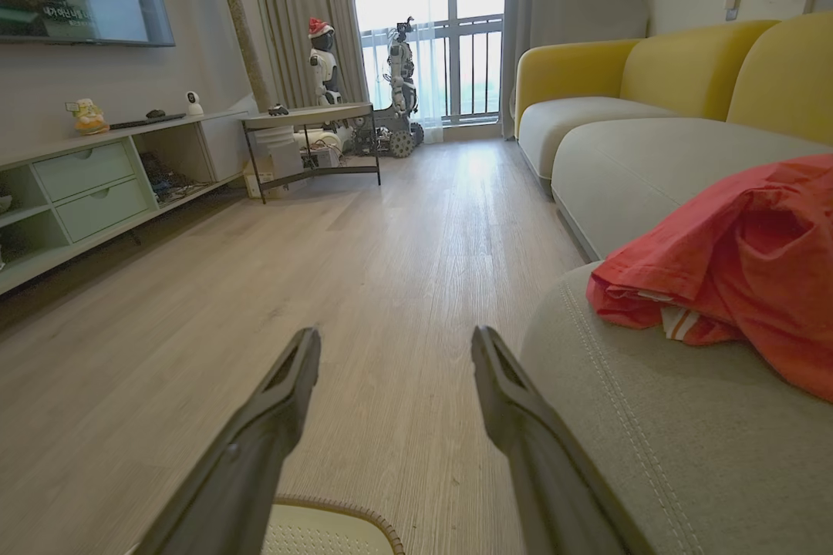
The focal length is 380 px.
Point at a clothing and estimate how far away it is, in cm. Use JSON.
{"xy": [765, 259], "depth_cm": 23.0}
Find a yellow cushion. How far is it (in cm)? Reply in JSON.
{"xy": [682, 64], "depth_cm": 164.3}
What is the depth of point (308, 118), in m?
2.153
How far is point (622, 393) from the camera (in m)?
0.301
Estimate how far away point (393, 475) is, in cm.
63.5
